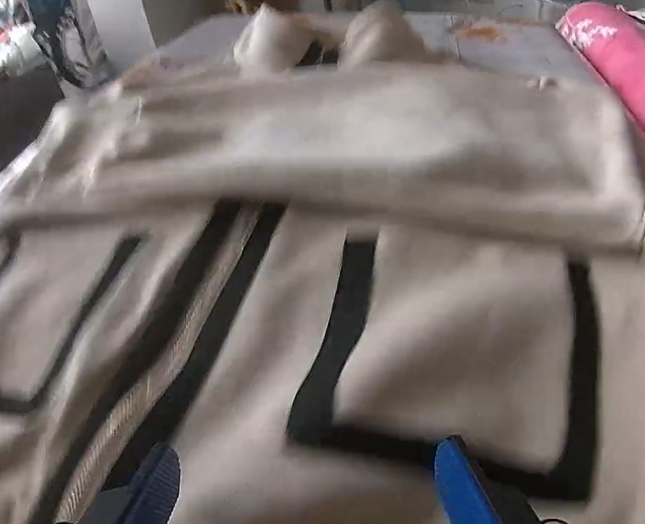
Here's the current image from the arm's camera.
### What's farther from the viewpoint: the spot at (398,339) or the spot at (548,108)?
The spot at (548,108).

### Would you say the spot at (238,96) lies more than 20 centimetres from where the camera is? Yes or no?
Yes.

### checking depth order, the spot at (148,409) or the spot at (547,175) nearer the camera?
The spot at (148,409).

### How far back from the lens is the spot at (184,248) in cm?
22.4 centimetres.

